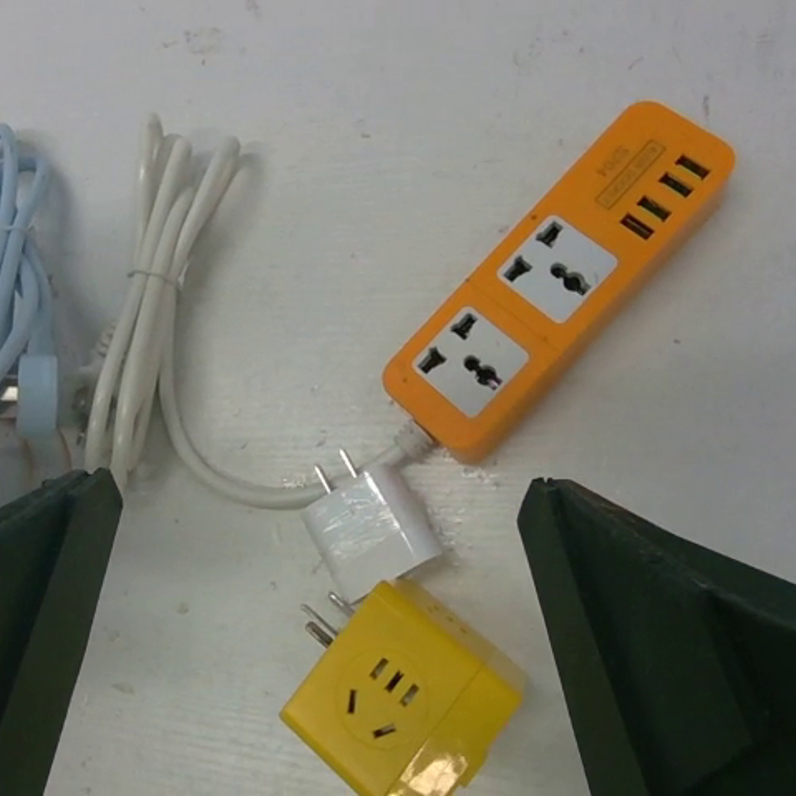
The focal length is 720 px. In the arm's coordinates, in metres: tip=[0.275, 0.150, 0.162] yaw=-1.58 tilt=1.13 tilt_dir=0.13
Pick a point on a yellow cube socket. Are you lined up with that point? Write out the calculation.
Yellow cube socket: at (402, 705)
Spot straight below the gripper: (425, 525)
Offset right in the image ≈ -0.003 m
Offset up in the image ≈ -0.060 m
Image right, in the arm's axes = (cos(yaw), sin(yaw)) = (cos(-1.58), sin(-1.58)) = (-0.009, -1.000)
Image up, in the arm's axes = (-sin(yaw), cos(yaw)) = (1.000, -0.009)
Move = offset right · image right + offset up · image up = -0.003 · (-0.009, -1.000) + (-0.060) · (1.000, -0.009) = (-0.060, 0.004) m
Target = tip + move = (0.275, 0.150) + (-0.060, 0.004) = (0.215, 0.154) m
Length of the move = √((-0.060)² + 0.004²) = 0.060 m
Lined up (within 0.02 m)? 0.060 ≥ 0.02, so no
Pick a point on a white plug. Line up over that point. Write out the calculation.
White plug: at (368, 521)
Spot straight below the gripper: (425, 525)
Offset right in the image ≈ -0.021 m
Offset up in the image ≈ 0.002 m
Image right, in the arm's axes = (cos(yaw), sin(yaw)) = (cos(-1.58), sin(-1.58)) = (-0.009, -1.000)
Image up, in the arm's axes = (-sin(yaw), cos(yaw)) = (1.000, -0.009)
Move = offset right · image right + offset up · image up = -0.021 · (-0.009, -1.000) + 0.002 · (1.000, -0.009) = (0.002, 0.021) m
Target = tip + move = (0.275, 0.150) + (0.002, 0.021) = (0.277, 0.171) m
Length of the move = √(0.002² + 0.021²) = 0.021 m
Already lined up (within 0.02 m)? 0.021 ≥ 0.02, so no
